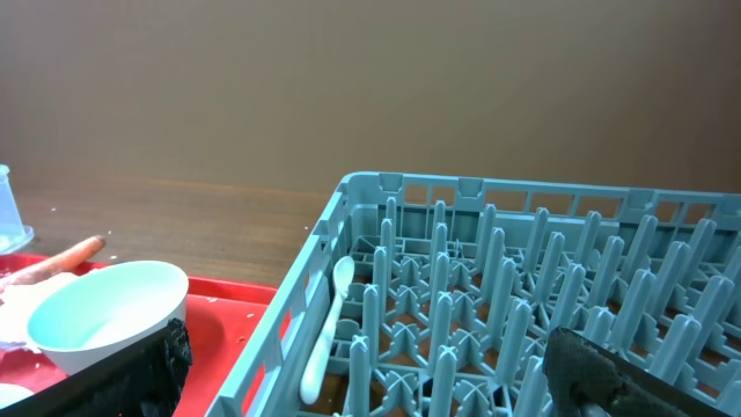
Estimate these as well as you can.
### How far is the carrot @ (63, 262) displaced sideways from the gripper fingers (cm)?
About 32.9 cm to the left.

### Need depth of the white tissue @ (21, 297) from the camera. In cm, please.
The depth is 34.4 cm.

### Which way is the white tissue @ (21, 297) from the fingertips, left or right, and how far (cm)?
Close to 32.0 cm to the left.

### Ignoring left-right and up-down, how far ahead of the fingers along the tool axis is the carrot @ (63, 262) (cm)?
Around 26.5 cm to go.

